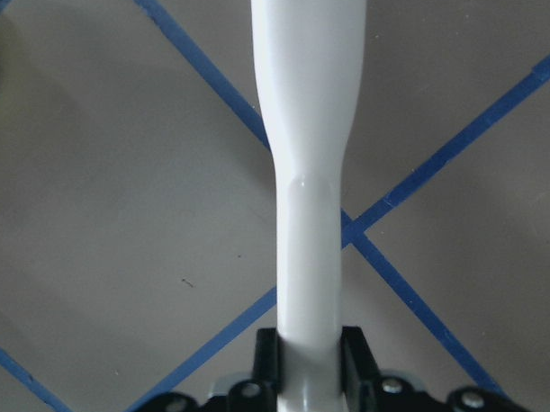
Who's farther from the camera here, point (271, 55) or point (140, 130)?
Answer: point (140, 130)
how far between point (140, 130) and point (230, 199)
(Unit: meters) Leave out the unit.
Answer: 0.066
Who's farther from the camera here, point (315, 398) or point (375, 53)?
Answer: point (375, 53)
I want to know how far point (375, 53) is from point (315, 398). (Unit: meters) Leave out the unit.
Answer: 0.180
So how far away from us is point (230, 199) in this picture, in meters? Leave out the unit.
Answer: 0.253
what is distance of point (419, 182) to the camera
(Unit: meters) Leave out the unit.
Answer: 0.247
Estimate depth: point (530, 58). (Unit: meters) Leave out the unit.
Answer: 0.228
